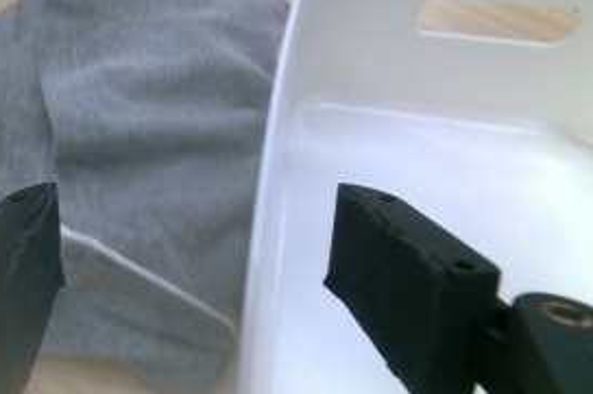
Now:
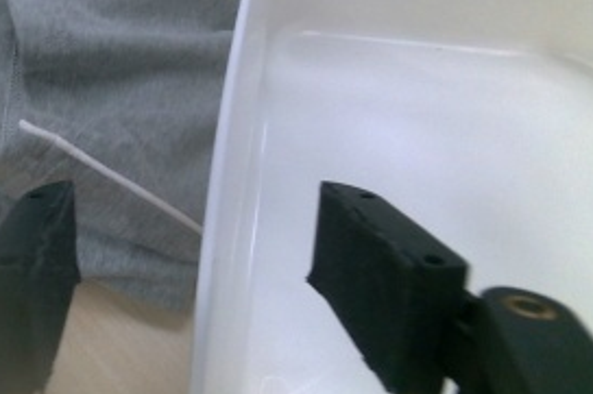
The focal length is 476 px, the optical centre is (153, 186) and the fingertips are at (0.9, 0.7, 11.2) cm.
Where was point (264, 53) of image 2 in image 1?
[287, 123]
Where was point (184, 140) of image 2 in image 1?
[208, 227]
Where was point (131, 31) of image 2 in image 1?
[158, 115]
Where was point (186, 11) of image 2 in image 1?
[209, 91]
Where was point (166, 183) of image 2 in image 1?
[192, 272]
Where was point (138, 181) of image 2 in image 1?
[167, 276]
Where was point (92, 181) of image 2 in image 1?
[124, 279]
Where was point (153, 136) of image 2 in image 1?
[180, 224]
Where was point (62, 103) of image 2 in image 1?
[90, 184]
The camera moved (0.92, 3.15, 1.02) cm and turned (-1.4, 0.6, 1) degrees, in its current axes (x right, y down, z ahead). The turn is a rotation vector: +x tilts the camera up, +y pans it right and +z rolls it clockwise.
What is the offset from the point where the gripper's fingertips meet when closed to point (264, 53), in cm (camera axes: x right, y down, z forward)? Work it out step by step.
Same point in image 1: (287, 123)
Lens distortion: small
Corrected for the turn = (287, 123) rotated by (1.4, -0.6, -1) degrees = (281, 109)
Disparity in y = 109 - 53 = 56 px
Pixels from centre = 109 - 186 = -77 px
Depth = (focal length * move down - pixels from centre * move ahead) / disparity = (476 * 3.15 - (-77) * 1.02) / 56 = (1499.4 - (-78.54)) / 56 = 1577.94 / 56 = 28.2 cm
Right of the camera = (x - centre x) * depth / focal length = (264 - 153) * 28.2 / 476 = 6.6 cm
Down from the camera = (y - centre y) * depth / focal length = (53 - 186) * 28.2 / 476 = -7.9 cm
From the fingertips = (right, down, depth) - fingertips = (6.6, -7.9, 28.2) - (0.9, 0.7, 11.2) = (5.7, -8.6, 17.0) cm
Would the fingertips close on that exact spot? no
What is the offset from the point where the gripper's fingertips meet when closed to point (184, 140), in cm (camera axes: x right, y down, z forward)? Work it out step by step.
Same point in image 1: (208, 227)
Lens distortion: small
Corrected for the turn = (208, 227) rotated by (1.4, -0.6, -1) degrees = (203, 214)
Disparity in y = 214 - 140 = 74 px
Pixels from centre = 214 - 186 = 28 px
Depth = (focal length * move down - pixels from centre * move ahead) / disparity = (476 * 3.15 - 28 * 1.02) / 74 = (1499.4 - 28.56) / 74 = 1470.84 / 74 = 19.9 cm
Right of the camera = (x - centre x) * depth / focal length = (184 - 153) * 19.9 / 476 = 1.3 cm
Down from the camera = (y - centre y) * depth / focal length = (140 - 186) * 19.9 / 476 = -1.9 cm
From the fingertips = (right, down, depth) - fingertips = (1.3, -1.9, 19.9) - (0.9, 0.7, 11.2) = (0.4, -2.6, 8.7) cm
Would the fingertips close on that exact spot? no
